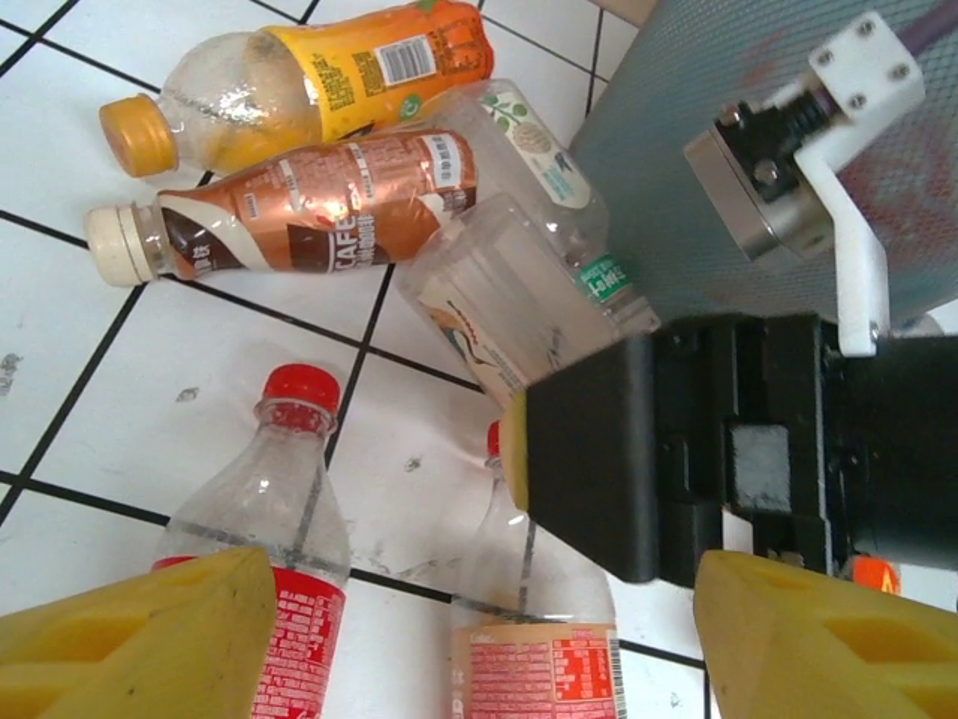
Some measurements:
Q: If an object at the centre and the orange bottle seen at (x=301, y=75) were listed from right to left, would the orange bottle seen at (x=301, y=75) be listed after or before the centre object?
A: After
Q: If the left and right halves of the photo were swapped, would the brown coffee bottle seen at (x=301, y=211) end up in the left half?
A: No
Q: If you crop this photo a little at a time from the bottom edge, which of the orange bottle seen at (x=301, y=75) or the brown coffee bottle seen at (x=301, y=211) gets cut off first?
A: The brown coffee bottle
